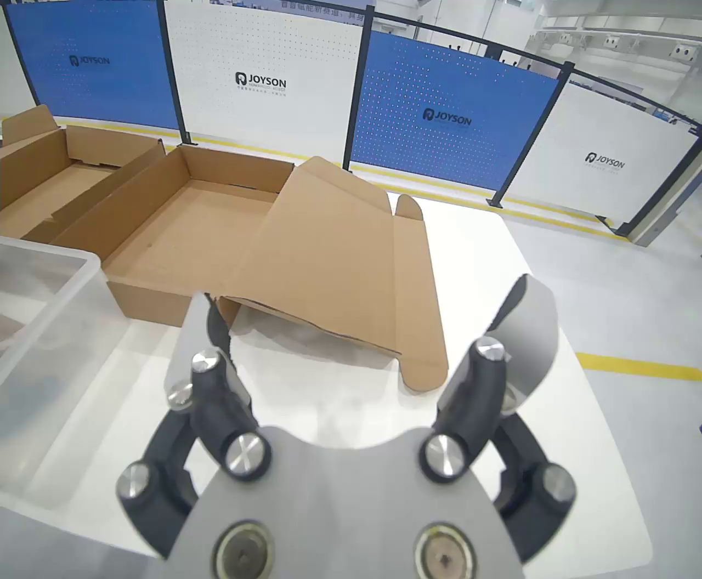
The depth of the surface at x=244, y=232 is 42.2 centimeters.
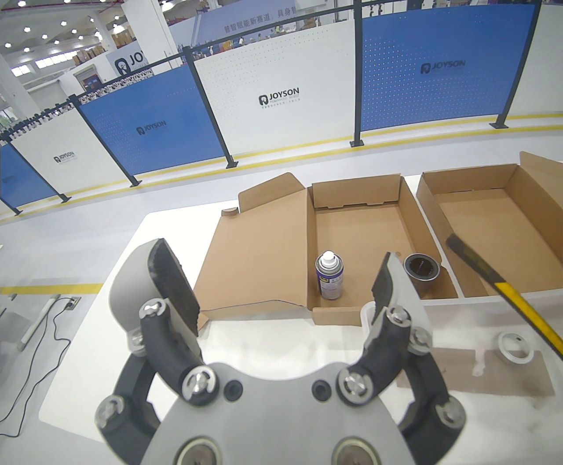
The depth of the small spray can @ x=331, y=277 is 32.8 centimeters.
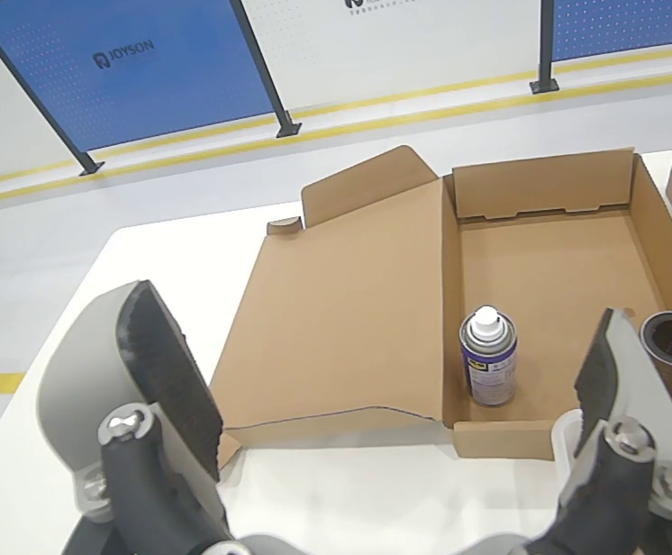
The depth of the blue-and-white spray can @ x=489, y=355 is 31.3 centimeters.
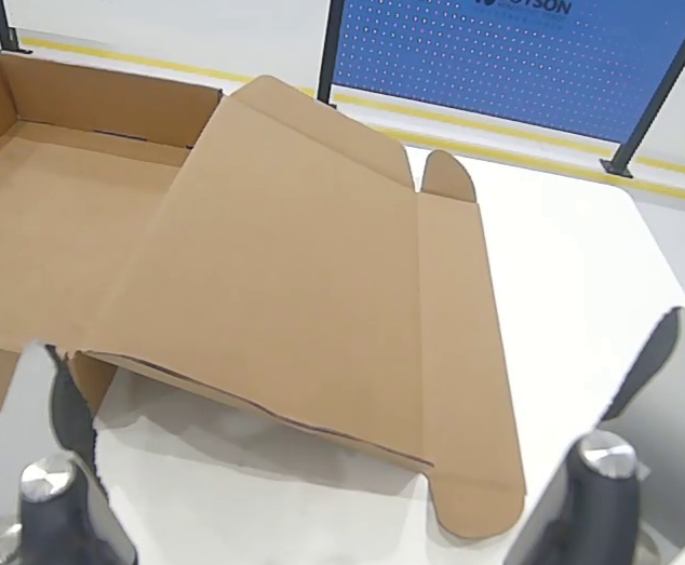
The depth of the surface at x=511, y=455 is 32.3 centimeters.
